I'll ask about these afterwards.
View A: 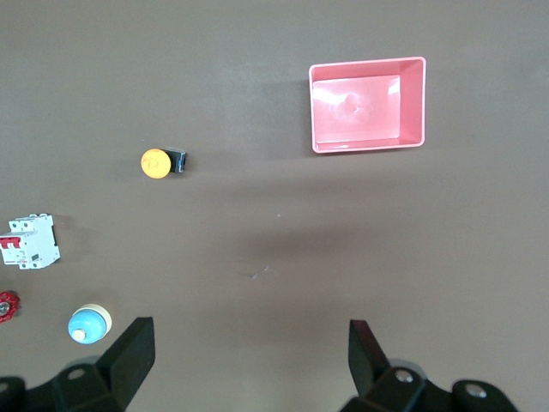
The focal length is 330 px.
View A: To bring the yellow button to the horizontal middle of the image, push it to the right.
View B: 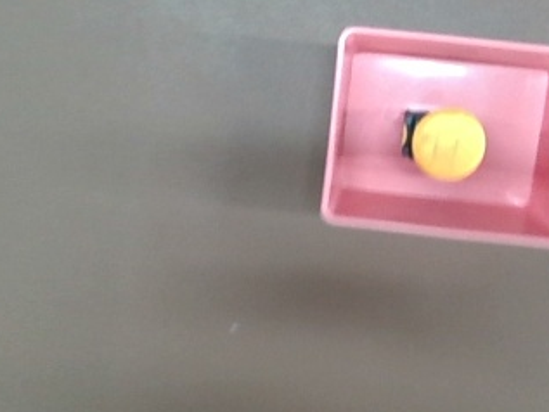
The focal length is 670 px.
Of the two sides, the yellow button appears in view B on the right.
